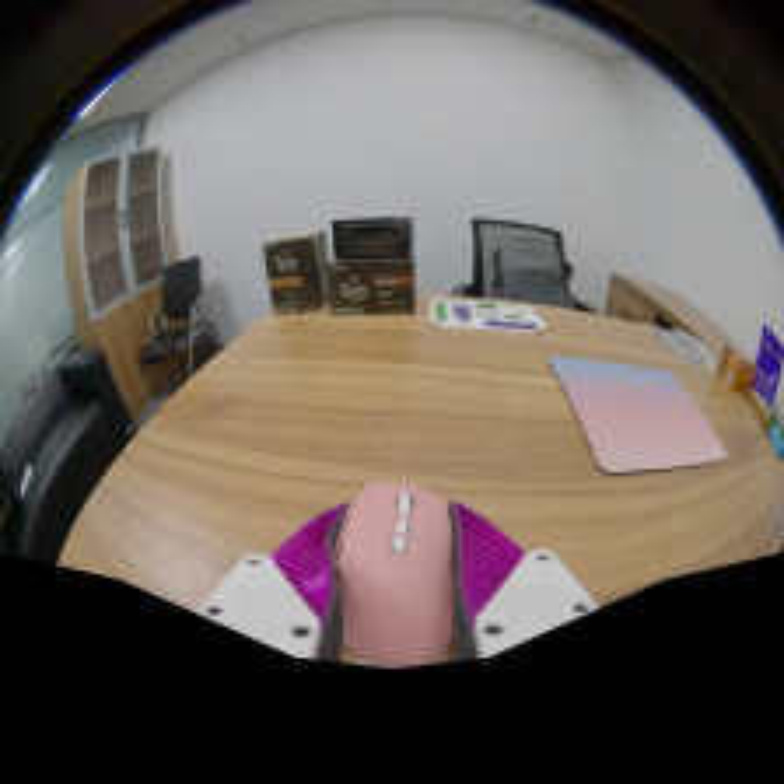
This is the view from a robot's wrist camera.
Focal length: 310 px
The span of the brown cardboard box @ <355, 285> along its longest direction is 14.3 centimeters.
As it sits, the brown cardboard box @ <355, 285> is 8.7 centimeters tall.
